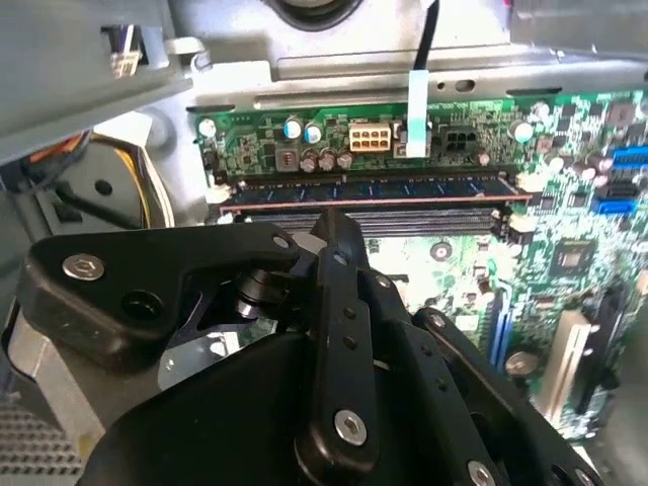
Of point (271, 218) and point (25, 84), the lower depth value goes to point (25, 84).
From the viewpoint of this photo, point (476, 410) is 0.10 meters away.
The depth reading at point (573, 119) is 0.19 meters.
